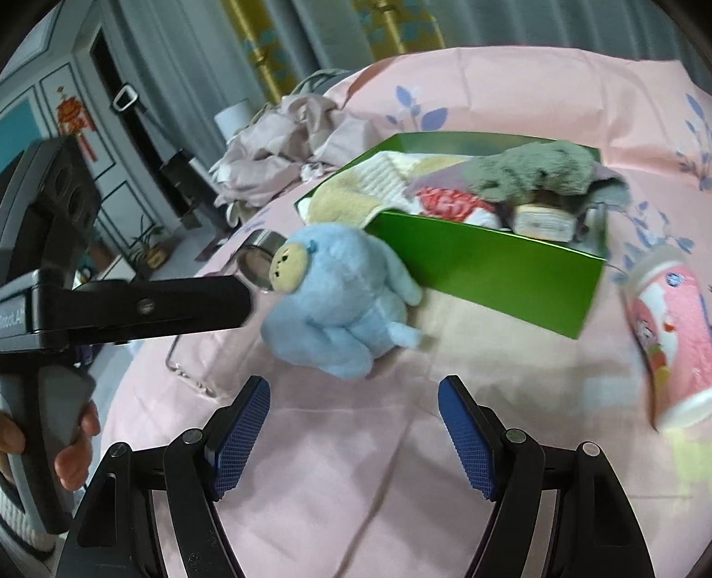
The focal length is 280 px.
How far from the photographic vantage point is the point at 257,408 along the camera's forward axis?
0.306ft

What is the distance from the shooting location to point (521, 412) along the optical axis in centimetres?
13.1

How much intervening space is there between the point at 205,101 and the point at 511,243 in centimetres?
148.8

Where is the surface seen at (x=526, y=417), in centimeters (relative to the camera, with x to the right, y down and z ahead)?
(9.7, 7.1, 12.7)

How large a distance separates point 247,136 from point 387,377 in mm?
532

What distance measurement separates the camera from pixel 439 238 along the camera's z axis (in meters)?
0.177

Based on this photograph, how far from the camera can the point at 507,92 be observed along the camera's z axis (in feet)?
1.101

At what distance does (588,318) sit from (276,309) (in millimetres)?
215

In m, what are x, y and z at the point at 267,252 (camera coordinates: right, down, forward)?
(-0.084, -0.035, 0.260)

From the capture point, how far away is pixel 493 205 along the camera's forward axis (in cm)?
17.2

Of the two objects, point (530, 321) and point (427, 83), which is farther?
point (427, 83)

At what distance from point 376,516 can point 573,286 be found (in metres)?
0.166

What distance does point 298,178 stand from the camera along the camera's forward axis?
1.681ft

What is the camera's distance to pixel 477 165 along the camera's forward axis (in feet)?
0.595

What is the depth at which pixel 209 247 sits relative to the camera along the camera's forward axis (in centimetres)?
157.2

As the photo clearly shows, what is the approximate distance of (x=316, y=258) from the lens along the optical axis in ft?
0.517

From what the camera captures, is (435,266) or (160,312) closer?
(160,312)

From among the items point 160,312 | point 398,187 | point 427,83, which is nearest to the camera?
point 160,312

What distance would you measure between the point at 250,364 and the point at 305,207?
5.85 inches

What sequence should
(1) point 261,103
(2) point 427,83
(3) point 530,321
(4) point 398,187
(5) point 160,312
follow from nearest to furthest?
(5) point 160,312, (3) point 530,321, (4) point 398,187, (2) point 427,83, (1) point 261,103

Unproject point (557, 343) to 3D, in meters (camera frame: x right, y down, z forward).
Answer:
(0.134, 0.034, 0.151)

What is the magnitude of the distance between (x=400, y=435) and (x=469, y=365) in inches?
2.45
